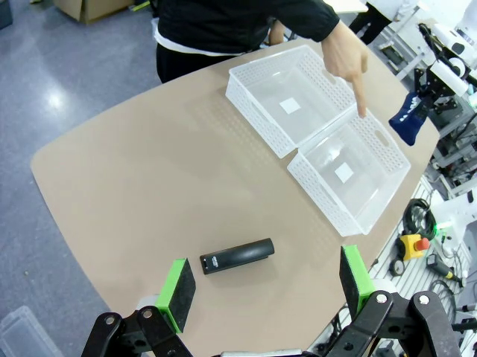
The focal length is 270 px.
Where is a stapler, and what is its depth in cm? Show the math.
Location: (236, 256)
Opposite edges: (202, 265), (273, 246)
Span in the image = √((273 - 202)² + (265 - 246)²) = 73 px
Real span ≈ 11.9 cm
Depth = focal length · real span / span in the image = 270 · 11.9 / 73 = 44.0 cm
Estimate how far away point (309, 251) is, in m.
0.506
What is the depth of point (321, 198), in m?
0.522
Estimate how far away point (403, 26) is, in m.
2.532
